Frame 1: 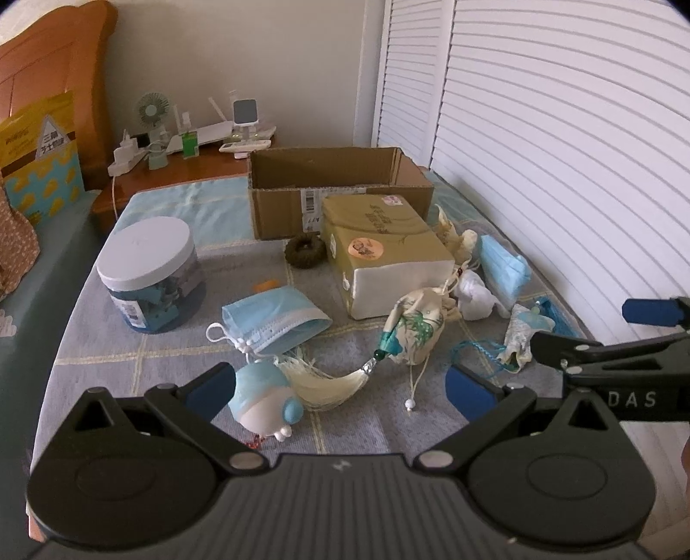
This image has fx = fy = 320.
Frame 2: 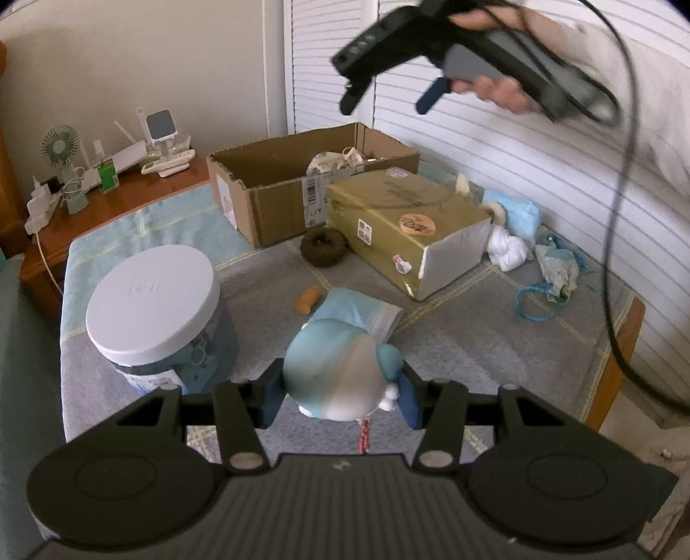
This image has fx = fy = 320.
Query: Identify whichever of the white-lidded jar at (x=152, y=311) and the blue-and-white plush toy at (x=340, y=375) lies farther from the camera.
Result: white-lidded jar
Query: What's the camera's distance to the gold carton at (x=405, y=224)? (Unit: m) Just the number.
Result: 0.248
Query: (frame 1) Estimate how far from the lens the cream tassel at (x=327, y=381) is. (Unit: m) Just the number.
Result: 0.231
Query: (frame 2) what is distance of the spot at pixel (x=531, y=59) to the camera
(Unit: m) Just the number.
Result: 0.149
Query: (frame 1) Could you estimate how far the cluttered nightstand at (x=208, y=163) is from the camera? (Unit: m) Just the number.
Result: 0.724
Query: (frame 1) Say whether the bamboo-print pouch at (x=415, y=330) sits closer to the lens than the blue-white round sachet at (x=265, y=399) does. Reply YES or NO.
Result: NO
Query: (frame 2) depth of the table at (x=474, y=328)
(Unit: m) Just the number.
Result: 0.246
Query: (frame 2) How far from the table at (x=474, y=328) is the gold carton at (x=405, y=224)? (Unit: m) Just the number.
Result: 0.101
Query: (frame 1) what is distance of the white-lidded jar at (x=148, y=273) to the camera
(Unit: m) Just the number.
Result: 0.225
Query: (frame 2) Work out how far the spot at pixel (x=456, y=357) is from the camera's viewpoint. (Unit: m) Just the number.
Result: 0.227
